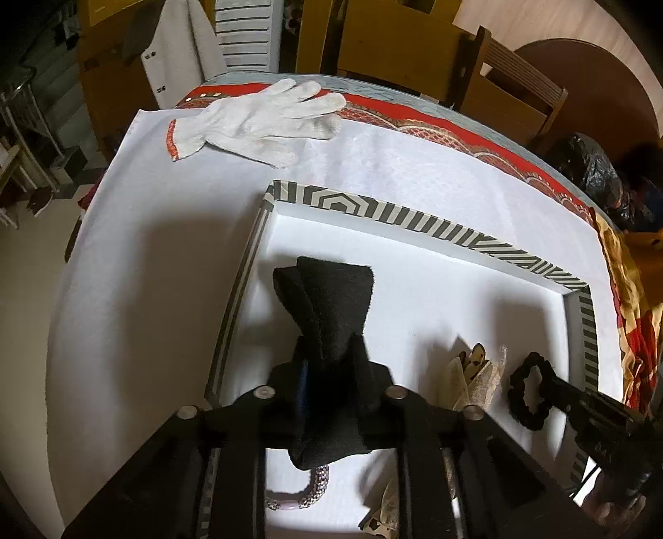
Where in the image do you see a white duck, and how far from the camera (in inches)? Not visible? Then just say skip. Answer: skip
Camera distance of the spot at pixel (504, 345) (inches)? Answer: I'd estimate 6.5 inches.
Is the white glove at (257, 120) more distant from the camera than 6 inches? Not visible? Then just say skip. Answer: Yes
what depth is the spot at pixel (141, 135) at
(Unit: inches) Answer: I'd say 7.6 inches.
